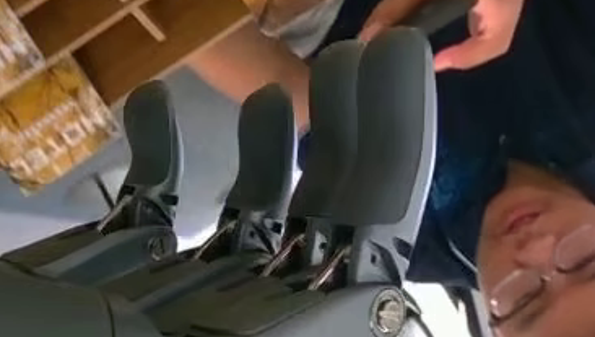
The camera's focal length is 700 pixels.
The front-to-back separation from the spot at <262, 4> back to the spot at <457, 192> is 425 mm.
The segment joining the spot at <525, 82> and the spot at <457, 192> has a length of 128 mm.
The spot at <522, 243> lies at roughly 596 mm from the camera.
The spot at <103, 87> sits 287 mm from the camera.
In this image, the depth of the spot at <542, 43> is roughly 665 mm.
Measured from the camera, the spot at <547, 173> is 655 mm away.
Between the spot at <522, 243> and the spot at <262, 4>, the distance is 404 mm.
